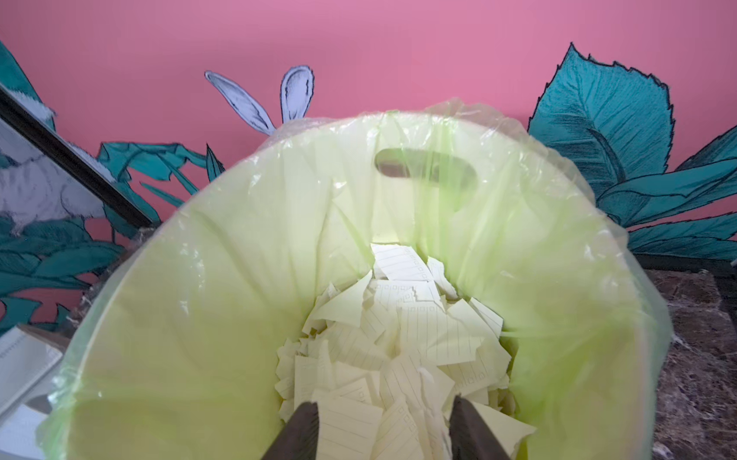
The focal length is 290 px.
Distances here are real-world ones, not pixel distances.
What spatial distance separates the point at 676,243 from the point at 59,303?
1140 millimetres

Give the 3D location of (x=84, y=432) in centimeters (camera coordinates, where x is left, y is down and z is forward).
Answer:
(12.4, 8.3, 12.7)

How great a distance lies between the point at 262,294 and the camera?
0.27m

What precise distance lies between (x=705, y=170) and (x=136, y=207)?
1.04 metres

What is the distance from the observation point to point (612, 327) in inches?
4.16

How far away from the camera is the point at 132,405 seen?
15.1 cm

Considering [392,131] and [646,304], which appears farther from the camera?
[392,131]

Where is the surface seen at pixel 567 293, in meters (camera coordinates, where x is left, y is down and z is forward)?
(-0.101, 0.030, 0.142)

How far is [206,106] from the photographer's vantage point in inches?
18.63

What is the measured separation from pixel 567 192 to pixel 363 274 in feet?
0.81

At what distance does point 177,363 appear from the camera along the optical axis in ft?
0.62

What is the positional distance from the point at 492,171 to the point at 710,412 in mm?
373

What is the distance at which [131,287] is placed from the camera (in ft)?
0.58

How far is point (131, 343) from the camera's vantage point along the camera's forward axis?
165mm

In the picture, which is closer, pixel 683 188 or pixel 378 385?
pixel 378 385

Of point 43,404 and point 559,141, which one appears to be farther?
point 559,141

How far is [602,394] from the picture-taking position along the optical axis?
98mm

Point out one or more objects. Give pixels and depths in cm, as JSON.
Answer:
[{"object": "yellow-green bag", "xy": [238, 260], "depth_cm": 24.4}, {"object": "takeout receipts", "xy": [400, 341], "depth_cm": 28.4}]
